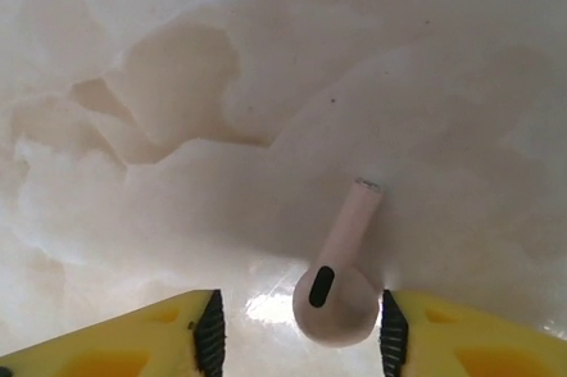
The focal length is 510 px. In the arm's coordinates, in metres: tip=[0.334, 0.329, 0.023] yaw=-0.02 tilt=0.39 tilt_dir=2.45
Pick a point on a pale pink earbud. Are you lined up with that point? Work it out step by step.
Pale pink earbud: pixel (339, 291)
Spot straight below the gripper: (307, 307)
Offset right in the picture ≈ 0.005 m
Offset up in the picture ≈ 0.003 m
Picture right, in the arm's axes = (cos(yaw), sin(yaw)) = (cos(-0.02), sin(-0.02)) = (1.000, -0.020)
Picture up, in the arm's axes = (-sin(yaw), cos(yaw)) = (0.020, 1.000)
Move = offset right × picture right + offset up × picture up = 0.005 × (1.000, -0.020) + 0.003 × (0.020, 1.000) = (0.005, 0.003) m
Target = tip + move = (0.334, 0.329) + (0.005, 0.003) = (0.339, 0.332) m
Distance to move = √(0.005² + 0.003²) = 0.006 m
Lined up (within 0.02 m)? 0.006 < 0.02, so yes
